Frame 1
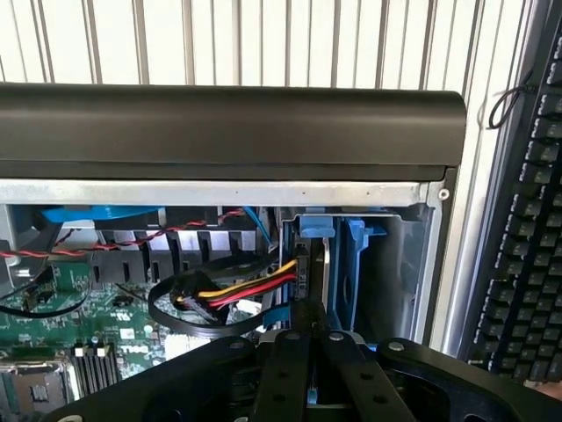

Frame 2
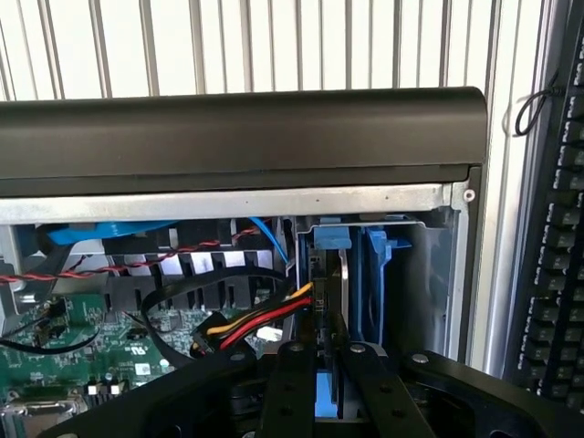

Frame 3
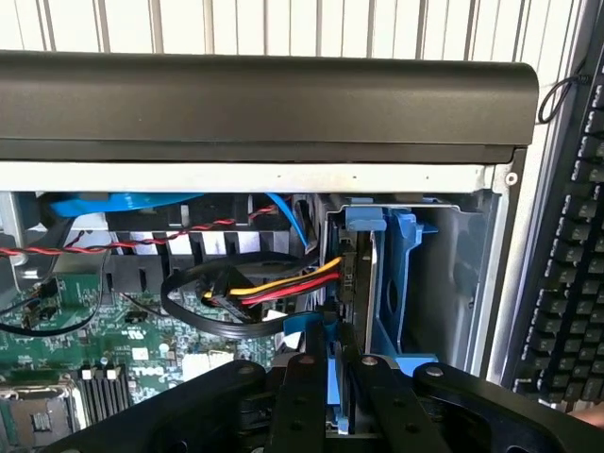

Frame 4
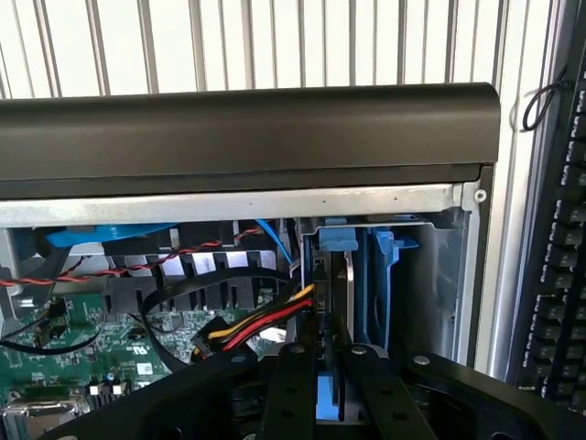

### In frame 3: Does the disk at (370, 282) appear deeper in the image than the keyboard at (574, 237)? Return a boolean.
false

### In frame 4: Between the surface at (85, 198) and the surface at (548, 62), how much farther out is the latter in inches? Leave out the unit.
6.0

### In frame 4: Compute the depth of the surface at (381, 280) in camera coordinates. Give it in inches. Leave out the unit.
7.8

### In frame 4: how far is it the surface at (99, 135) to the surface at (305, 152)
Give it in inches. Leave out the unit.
3.0

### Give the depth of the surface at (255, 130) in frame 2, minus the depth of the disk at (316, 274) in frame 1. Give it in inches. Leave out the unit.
-1.7

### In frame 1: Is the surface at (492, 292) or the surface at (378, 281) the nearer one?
surface at (378, 281)

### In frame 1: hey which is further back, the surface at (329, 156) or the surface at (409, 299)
surface at (409, 299)

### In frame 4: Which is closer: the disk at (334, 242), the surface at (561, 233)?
disk at (334, 242)

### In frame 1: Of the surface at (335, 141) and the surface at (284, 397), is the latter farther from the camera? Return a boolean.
false

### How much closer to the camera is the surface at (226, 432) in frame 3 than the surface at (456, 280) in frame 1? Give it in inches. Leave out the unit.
10.6

